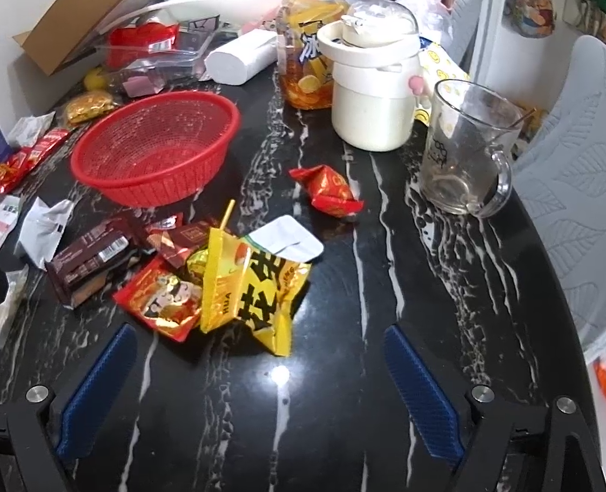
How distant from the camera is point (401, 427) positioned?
0.187m

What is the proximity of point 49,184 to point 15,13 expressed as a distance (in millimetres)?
407

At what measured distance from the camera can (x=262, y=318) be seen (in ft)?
0.670

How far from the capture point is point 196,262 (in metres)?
0.228

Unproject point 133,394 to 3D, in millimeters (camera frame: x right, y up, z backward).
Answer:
(-113, -105, -191)

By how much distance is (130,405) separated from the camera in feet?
0.612

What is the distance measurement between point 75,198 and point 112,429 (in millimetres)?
265

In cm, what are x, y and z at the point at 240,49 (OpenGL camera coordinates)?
(-9.1, 30.6, -44.8)

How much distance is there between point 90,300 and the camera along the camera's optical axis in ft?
0.771

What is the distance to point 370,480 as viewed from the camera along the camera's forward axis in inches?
6.51

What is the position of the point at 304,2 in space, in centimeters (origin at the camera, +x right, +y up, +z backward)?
(1.1, 28.2, -31.4)

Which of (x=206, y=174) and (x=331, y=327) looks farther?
(x=206, y=174)

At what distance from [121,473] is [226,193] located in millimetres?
263

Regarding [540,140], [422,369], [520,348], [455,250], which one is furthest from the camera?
[540,140]

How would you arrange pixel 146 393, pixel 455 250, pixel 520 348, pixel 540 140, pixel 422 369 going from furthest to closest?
pixel 540 140 → pixel 455 250 → pixel 520 348 → pixel 146 393 → pixel 422 369

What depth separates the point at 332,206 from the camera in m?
0.276

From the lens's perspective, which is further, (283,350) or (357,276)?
(357,276)

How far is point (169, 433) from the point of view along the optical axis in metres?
0.178

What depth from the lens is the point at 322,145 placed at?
1.220 feet

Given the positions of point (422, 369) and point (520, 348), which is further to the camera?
point (520, 348)

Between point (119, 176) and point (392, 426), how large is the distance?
35.3 centimetres

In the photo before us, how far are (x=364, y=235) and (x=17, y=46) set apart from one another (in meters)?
0.682

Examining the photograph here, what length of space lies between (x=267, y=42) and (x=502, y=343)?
0.536m
